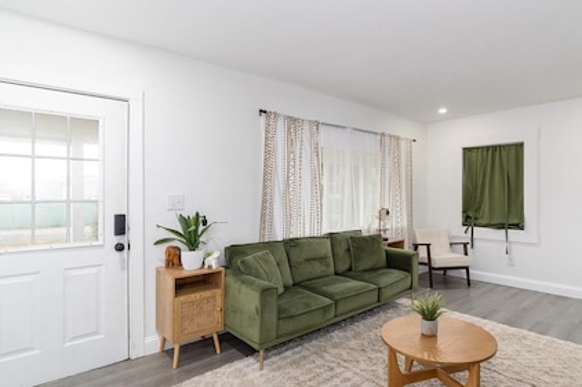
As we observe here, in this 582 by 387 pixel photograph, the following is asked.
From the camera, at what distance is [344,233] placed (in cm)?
429

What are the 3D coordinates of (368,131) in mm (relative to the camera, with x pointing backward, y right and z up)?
(-4853, 1148, 888)

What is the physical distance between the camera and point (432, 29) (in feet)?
8.23

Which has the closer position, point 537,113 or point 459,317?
point 459,317

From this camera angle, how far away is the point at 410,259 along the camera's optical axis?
396 cm

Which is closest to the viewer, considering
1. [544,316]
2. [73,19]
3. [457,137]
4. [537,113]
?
[73,19]

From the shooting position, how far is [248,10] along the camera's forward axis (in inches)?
97.4

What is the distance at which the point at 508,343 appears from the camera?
110 inches

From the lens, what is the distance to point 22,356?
2.76 meters

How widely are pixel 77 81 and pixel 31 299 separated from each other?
1613 mm

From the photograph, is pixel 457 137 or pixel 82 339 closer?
pixel 82 339

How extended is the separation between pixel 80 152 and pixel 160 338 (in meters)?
1.65

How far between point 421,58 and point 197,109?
2140 millimetres

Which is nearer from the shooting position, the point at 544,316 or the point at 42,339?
the point at 42,339

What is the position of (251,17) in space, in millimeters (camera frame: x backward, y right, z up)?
(-2562, -248, 1253)

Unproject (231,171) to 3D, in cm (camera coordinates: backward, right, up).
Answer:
(-365, -56, 22)

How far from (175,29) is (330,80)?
1.64 metres

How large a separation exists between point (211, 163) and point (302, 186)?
1.12 meters

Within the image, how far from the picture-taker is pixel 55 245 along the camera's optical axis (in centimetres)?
289

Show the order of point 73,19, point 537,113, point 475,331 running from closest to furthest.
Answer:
point 475,331 < point 73,19 < point 537,113

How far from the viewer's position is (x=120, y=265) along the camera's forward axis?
311 cm

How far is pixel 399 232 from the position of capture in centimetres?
517

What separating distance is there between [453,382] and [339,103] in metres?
3.48
